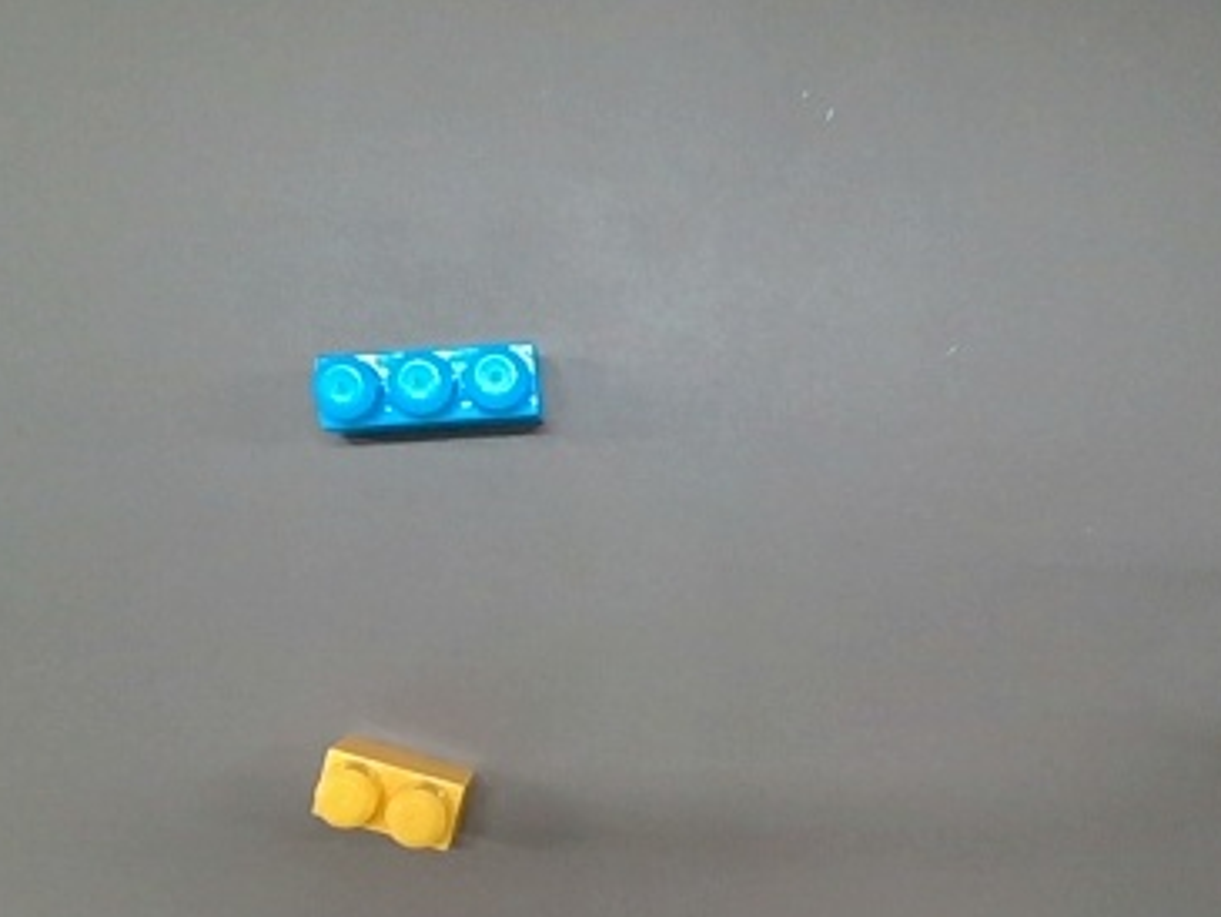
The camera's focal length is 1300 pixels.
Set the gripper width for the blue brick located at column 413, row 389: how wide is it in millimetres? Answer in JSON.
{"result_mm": 35}

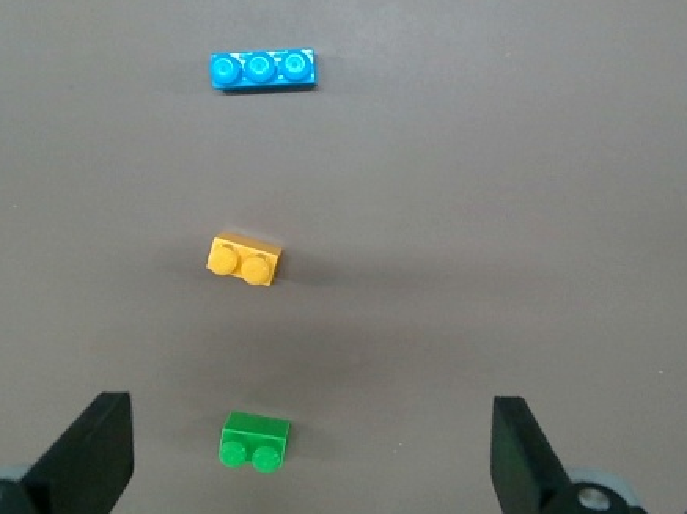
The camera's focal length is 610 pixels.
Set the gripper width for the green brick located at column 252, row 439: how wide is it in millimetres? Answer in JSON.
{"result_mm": 62}

